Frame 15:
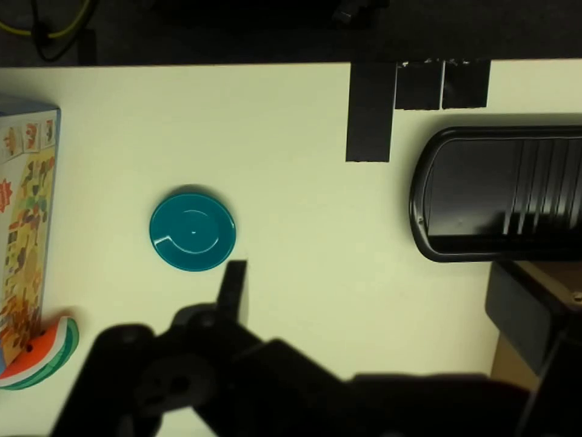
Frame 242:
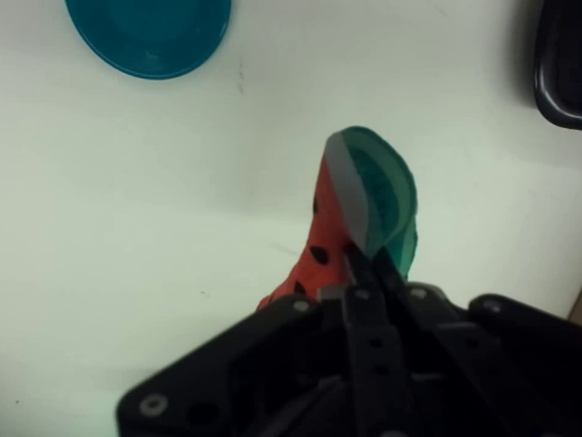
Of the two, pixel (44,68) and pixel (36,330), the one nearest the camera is pixel (44,68).
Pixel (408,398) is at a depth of 8.0 centimetres.
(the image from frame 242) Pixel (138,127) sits 30.4 centimetres from the camera.
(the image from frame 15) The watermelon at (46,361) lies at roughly 51.4 centimetres from the camera.
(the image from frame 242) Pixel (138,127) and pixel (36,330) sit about 18.5 centimetres from each other.
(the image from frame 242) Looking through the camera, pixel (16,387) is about 36.3 centimetres away.
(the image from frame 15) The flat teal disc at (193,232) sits 51.6 centimetres from the camera.
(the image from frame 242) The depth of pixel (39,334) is 34.9 centimetres.
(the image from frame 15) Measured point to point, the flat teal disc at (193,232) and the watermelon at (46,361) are 22.8 centimetres apart.
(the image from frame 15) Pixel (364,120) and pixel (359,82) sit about 4.1 centimetres from each other.
